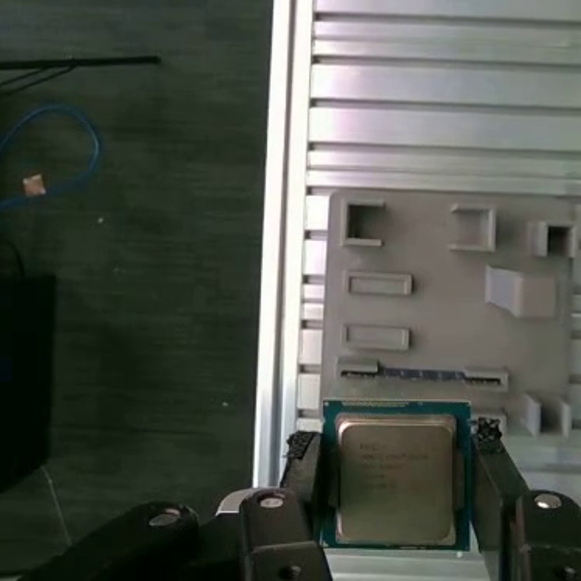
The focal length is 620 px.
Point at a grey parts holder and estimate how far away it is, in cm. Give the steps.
Location: (448, 286)
Edge pixels: (324, 307), (571, 317)
Span in pixels = √((571 - 324)² + (317 - 307)²) = 247 px
Physical span ≈ 21.8 cm
Depth = focal length × physical span / span in pixels = 620 × 21.8 / 247 = 54.7 cm
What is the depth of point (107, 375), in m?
1.405
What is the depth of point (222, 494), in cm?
138.4
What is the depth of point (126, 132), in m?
1.430
